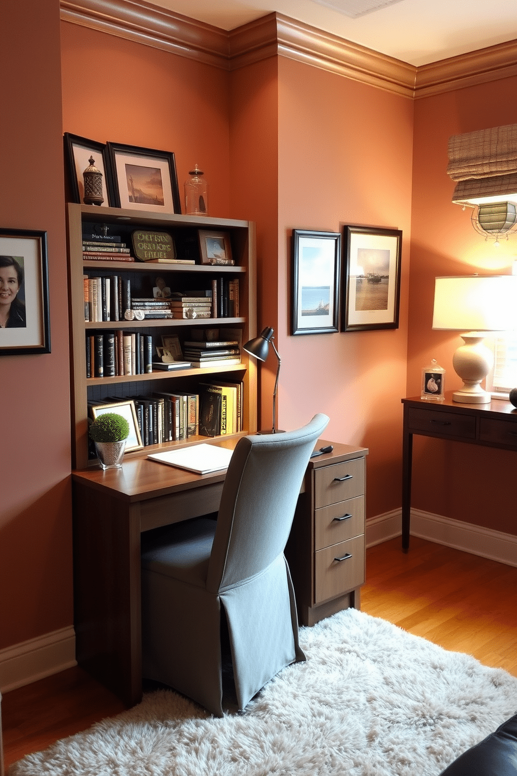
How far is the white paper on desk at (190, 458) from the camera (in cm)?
277.0
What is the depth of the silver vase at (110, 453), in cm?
261.5
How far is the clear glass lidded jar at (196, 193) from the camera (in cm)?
312.7
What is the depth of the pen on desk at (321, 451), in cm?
292.8
